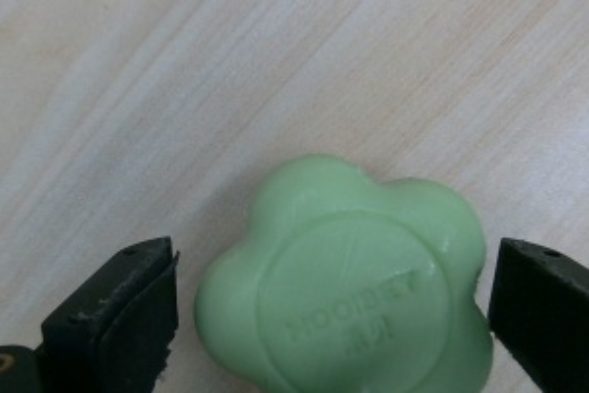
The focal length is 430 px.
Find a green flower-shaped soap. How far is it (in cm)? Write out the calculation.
Pixel: (338, 315)
Edge pixels: (246, 237), (481, 386)
Size in pixels = sqrt((481 - 246)**2 + (386 - 237)**2) = 278 px
Real size ~ 5.7 cm
Distance = focal length * real size / size in pixels = 430 * 5.7 / 278 = 8.8 cm
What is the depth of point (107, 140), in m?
0.12
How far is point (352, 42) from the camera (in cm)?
11.8
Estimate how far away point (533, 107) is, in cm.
11.9
